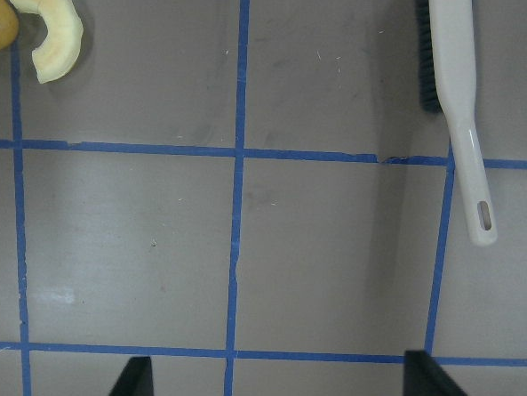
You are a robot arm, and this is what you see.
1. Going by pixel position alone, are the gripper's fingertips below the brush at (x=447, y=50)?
Yes.
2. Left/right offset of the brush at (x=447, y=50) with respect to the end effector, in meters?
Estimate: 0.177 meters to the right.
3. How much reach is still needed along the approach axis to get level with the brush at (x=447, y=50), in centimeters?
25.0 centimeters along the approach axis.
